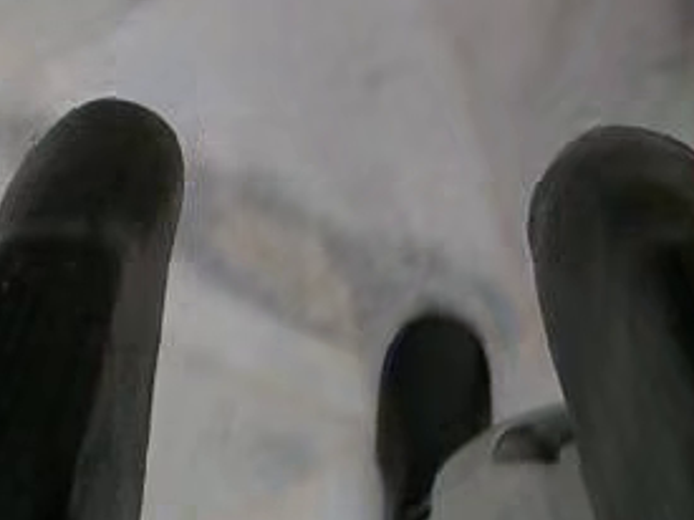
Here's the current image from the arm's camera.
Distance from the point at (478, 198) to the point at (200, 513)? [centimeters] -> Roughly 27.5 cm.
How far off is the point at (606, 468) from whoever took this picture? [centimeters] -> Roughly 8.6 cm.
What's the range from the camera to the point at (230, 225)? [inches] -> Roughly 26.8 in.
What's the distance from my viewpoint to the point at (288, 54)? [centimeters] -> Roughly 68.0 cm.
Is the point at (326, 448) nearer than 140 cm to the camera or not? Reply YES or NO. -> YES.
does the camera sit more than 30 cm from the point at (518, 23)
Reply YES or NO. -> YES.
